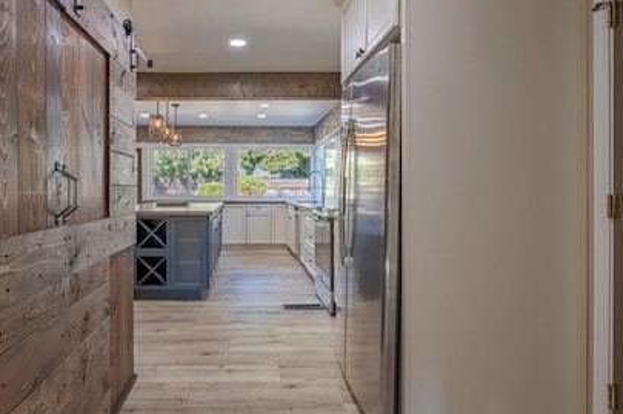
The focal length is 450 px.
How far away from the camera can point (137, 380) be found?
266 centimetres

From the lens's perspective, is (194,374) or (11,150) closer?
(11,150)

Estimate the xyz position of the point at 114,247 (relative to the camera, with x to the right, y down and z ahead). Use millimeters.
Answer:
(-996, 202, 2159)

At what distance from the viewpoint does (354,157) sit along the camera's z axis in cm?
257

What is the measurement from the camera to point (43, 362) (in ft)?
4.60

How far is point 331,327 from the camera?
3.89 meters

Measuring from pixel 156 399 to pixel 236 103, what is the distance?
14.0 feet

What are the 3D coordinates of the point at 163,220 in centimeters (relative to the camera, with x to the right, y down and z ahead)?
(-155, 14, 453)

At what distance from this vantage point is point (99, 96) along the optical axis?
1956 mm

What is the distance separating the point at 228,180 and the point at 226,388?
253 inches

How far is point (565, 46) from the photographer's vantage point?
206cm

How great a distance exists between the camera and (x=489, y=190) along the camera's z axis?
6.73 feet

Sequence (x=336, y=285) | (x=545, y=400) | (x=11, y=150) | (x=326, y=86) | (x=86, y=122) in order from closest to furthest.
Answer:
(x=11, y=150), (x=86, y=122), (x=545, y=400), (x=336, y=285), (x=326, y=86)

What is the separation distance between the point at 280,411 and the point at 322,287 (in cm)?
218

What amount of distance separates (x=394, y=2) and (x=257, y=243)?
698 centimetres

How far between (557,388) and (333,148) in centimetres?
498

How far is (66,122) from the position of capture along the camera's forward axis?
158cm

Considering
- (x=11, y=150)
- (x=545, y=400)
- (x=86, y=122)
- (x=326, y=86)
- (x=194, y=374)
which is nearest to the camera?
(x=11, y=150)

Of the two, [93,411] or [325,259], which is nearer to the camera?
[93,411]

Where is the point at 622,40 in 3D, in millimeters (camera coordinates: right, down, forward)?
(1179, -648, 1937)

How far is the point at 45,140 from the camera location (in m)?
1.39

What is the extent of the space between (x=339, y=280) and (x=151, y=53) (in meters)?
2.73
